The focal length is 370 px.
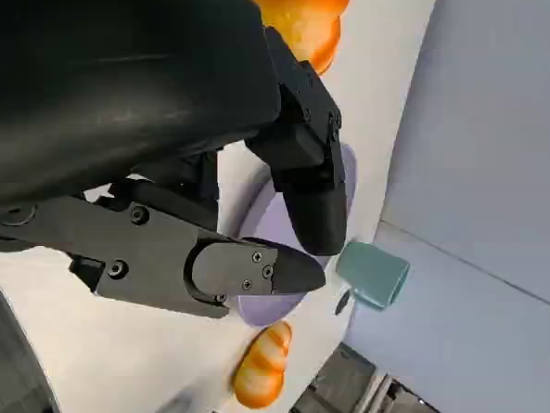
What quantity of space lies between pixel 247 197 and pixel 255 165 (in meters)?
0.026

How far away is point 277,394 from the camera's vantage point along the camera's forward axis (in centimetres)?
41.3

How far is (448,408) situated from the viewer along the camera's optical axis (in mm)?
729

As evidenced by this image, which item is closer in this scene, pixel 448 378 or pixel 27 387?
pixel 448 378

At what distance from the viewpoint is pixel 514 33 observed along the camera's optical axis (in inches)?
16.64

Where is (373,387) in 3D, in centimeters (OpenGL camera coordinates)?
(36.8, -68.0, -133.6)

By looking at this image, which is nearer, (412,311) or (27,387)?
(412,311)

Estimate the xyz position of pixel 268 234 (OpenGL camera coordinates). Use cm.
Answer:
(-0.6, -2.6, -34.4)

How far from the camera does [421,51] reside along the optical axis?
498 mm

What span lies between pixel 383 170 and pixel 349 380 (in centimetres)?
276.1

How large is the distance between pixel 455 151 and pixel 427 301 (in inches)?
11.47

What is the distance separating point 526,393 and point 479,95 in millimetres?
508

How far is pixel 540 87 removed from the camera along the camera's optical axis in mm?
426

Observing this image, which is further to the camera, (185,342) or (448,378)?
(448,378)

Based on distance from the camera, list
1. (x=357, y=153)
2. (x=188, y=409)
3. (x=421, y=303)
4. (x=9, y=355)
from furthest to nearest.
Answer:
(x=9, y=355), (x=421, y=303), (x=357, y=153), (x=188, y=409)

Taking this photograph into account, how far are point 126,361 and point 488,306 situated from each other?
563mm

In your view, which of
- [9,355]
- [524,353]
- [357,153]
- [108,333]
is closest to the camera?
[108,333]

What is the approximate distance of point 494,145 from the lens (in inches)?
19.05

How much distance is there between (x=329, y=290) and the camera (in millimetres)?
592

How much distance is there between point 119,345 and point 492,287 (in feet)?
1.822

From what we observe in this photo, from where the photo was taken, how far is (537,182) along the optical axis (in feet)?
1.530

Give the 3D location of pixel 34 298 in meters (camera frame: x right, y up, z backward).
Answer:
(-0.116, -0.045, -0.178)

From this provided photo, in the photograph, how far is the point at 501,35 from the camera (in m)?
0.432
